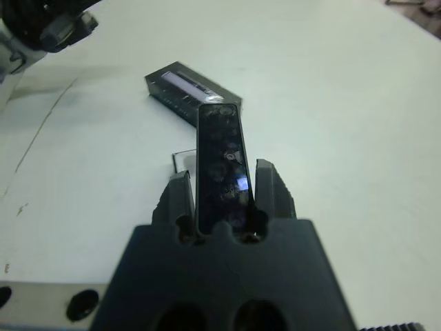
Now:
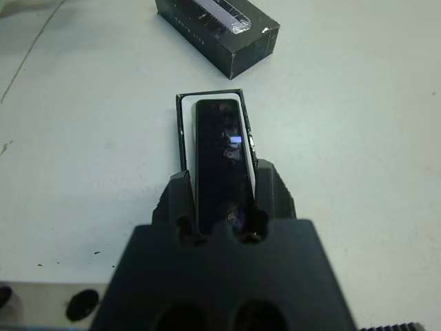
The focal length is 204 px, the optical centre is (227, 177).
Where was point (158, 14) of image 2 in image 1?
[150, 95]
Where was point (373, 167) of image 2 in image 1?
[329, 193]
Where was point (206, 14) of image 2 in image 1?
[188, 95]
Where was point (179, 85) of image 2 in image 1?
[171, 146]
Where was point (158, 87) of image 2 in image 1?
[154, 149]
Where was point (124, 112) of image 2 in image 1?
[127, 171]
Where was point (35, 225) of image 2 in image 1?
[51, 275]
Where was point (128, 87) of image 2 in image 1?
[129, 151]
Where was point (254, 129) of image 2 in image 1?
hidden
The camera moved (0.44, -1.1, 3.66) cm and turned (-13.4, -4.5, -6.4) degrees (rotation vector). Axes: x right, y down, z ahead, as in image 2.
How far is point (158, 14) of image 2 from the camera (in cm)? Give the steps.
Same point in image 1: (150, 95)
Lens distortion: small
Without the rotation = (150, 95) rotated by (13.4, 4.5, 6.4) degrees = (172, 27)
Shift in x = 172 - 158 = 14 px
Pixels from centre = 172 - 227 = -55 px
Depth = (focal length * move right - pixels from centre * move ahead) / shift = (204 * 0.44 - (-55) * 3.66) / 14 = (89.76 - (-201.3)) / 14 = 291.06 / 14 = 20.8 cm
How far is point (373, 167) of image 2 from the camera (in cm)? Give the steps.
Same point in image 1: (329, 193)
Lens distortion: small
Without the rotation = (329, 193) rotated by (13.4, 4.5, 6.4) degrees = (350, 158)
Shift in x = 350 - 373 = -23 px
Pixels from centre = 350 - 227 = 123 px
Depth = (focal length * move right - pixels from centre * move ahead) / shift = (204 * 0.44 - 123 * 3.66) / (-23) = (89.76 - 450.18) / (-23) = -360.42 / (-23) = 15.7 cm
